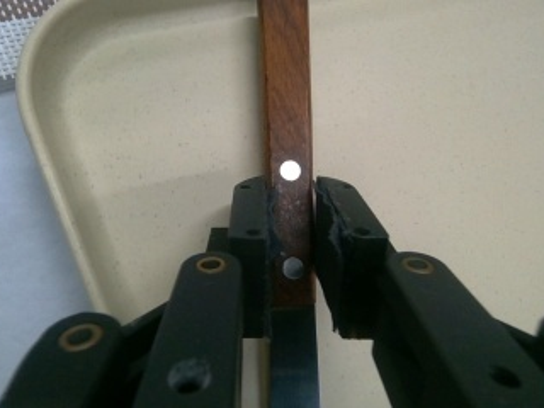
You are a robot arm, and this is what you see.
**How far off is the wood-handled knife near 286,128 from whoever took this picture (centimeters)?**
Its depth is about 9.7 centimeters.

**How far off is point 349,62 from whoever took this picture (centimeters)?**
Its depth is about 13.6 centimeters.

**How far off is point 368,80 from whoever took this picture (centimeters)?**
Its depth is about 13.8 centimeters.

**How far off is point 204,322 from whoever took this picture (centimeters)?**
Its depth is about 5.8 centimeters.

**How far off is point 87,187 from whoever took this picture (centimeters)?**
Its depth is about 9.6 centimeters.

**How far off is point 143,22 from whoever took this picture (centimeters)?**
Its depth is about 10.8 centimeters.

